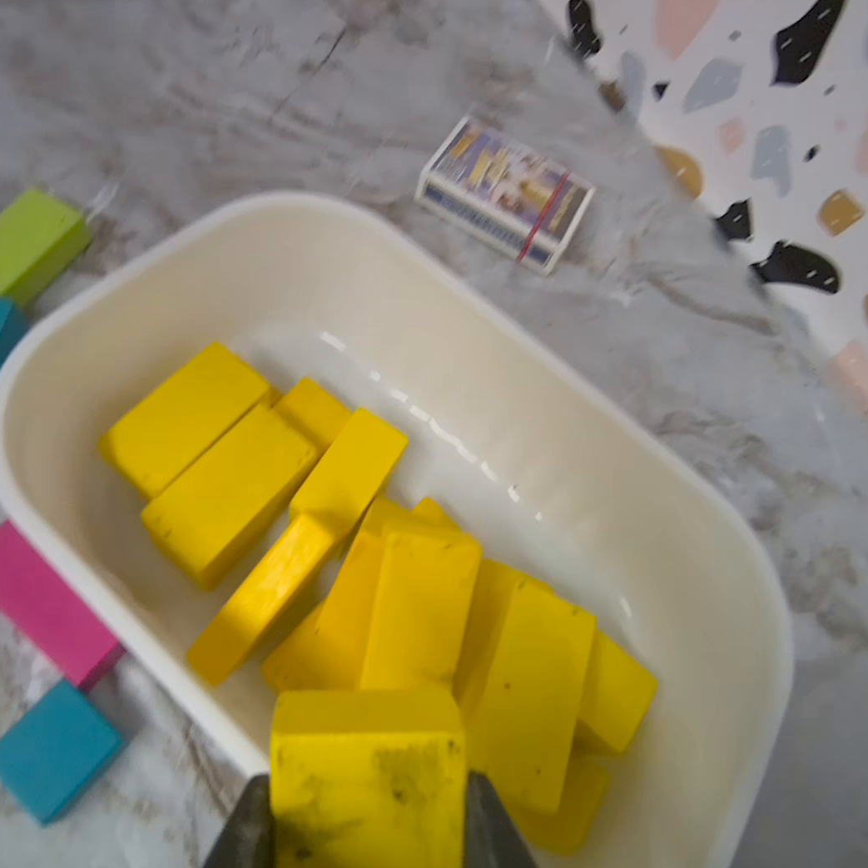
Let me know the length of the yellow cube located at (x=223, y=501). Answer in a sentence.
Judging from the image, the yellow cube located at (x=223, y=501) is about 2.4 inches long.
Not the length, the width: how wide is the yellow cube located at (x=223, y=501)? Answer in a sentence.
A gripper closing on the yellow cube located at (x=223, y=501) needs an opening of about 1.3 inches.
For the yellow building block located at (x=367, y=751) and the yellow cube located at (x=223, y=501), whose distance to the camera is larger? Answer in a sentence.
Between the yellow building block located at (x=367, y=751) and the yellow cube located at (x=223, y=501), the one lying at greater depth is the yellow cube.
Estimate the distance that separates the yellow building block located at (x=367, y=751) and the yellow cube located at (x=223, y=501). Answer in a sentence.
The yellow cube located at (x=223, y=501) lies at a distance from the yellow building block located at (x=367, y=751) of about 5.0 inches.
please estimate depth for the white tub
Answer in a sentence.
The distance between the lens and the white tub is 9.3 inches.
